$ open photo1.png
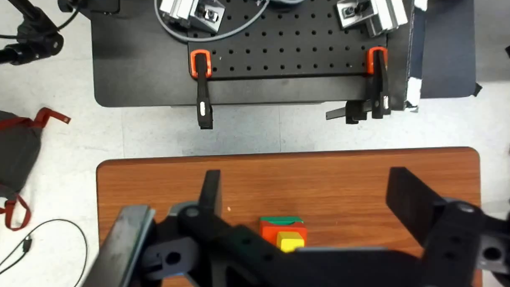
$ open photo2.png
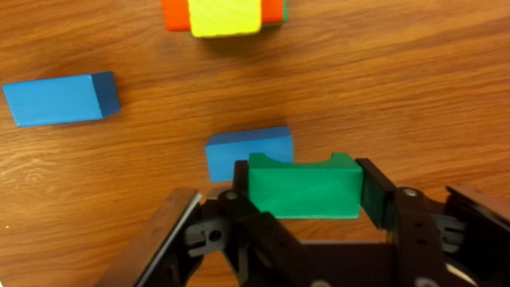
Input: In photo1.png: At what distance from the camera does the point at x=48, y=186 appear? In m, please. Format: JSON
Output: {"estimate_m": 1.202}
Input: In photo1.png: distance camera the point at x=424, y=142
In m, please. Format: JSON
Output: {"estimate_m": 1.287}
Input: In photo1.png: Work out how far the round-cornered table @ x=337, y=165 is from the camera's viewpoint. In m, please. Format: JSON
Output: {"estimate_m": 0.491}
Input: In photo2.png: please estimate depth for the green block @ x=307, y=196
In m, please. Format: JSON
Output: {"estimate_m": 0.161}
